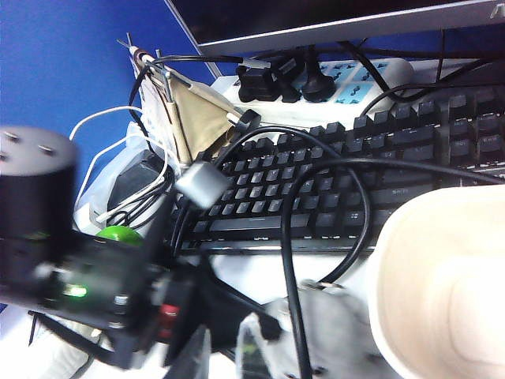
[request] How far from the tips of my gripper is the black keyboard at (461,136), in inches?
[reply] 10.0 in in a straight line.
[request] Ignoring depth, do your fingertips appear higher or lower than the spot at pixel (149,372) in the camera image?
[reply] The fingertips are higher in the camera image.
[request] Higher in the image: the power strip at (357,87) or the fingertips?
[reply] In the image, the power strip at (357,87) appears higher than the fingertips.
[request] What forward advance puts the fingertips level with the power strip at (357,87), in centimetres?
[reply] 35.0 cm from the fingertips.
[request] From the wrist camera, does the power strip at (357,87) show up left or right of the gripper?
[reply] Right, judging by the image.
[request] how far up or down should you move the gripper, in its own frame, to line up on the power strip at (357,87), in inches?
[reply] Go 1.4 in down.
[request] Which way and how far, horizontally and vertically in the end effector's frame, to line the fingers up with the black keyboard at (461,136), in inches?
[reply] Move 6.3 in right and 1.1 in down.
